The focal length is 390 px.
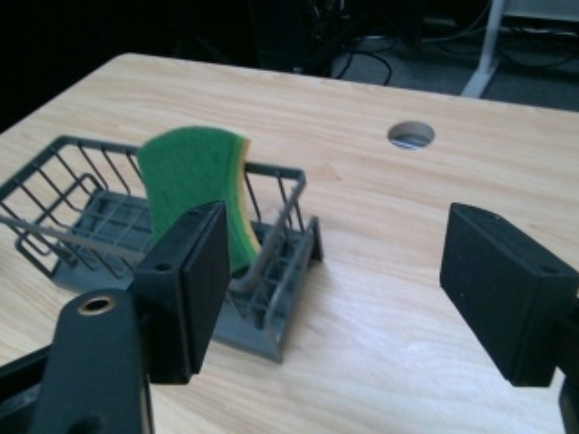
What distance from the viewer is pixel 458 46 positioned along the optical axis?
5.770 feet

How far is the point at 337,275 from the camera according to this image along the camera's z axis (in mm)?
319

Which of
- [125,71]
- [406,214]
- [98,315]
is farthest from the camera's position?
[125,71]

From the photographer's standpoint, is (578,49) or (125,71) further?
(578,49)

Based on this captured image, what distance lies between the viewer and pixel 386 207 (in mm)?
358

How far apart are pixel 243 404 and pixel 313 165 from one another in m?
0.24

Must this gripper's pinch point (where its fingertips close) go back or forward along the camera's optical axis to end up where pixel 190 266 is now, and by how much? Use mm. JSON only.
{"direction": "back", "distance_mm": 38}

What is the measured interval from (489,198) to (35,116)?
2.078ft

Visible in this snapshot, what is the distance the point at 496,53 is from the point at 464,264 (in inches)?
75.58

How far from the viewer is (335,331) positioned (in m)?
0.29

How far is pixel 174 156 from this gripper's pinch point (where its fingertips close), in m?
0.18

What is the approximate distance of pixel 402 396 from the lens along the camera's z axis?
0.25 metres

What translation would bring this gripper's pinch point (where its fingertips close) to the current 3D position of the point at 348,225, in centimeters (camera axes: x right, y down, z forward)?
(4.0, 0.1, 24.0)

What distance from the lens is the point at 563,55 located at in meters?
1.57

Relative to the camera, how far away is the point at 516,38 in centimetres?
172.0

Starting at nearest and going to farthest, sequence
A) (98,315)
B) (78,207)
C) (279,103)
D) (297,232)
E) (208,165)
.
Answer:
1. (98,315)
2. (208,165)
3. (297,232)
4. (78,207)
5. (279,103)

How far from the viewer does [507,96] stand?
57.24 inches

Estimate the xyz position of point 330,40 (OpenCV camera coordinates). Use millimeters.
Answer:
(184, -787, 1743)

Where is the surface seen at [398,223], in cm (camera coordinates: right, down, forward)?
(9.7, 0.6, 34.3)

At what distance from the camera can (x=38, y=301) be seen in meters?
0.36

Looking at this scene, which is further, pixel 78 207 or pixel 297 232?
pixel 78 207

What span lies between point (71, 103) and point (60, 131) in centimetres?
7.4

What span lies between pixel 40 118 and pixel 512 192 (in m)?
0.64

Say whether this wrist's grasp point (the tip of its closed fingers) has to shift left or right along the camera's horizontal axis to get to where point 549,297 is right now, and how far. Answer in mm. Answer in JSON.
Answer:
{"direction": "right", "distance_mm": 32}

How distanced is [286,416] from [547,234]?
246 mm

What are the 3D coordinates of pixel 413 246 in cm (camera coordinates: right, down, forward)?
(10.4, 2.5, 32.4)

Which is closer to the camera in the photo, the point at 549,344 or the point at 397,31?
the point at 549,344
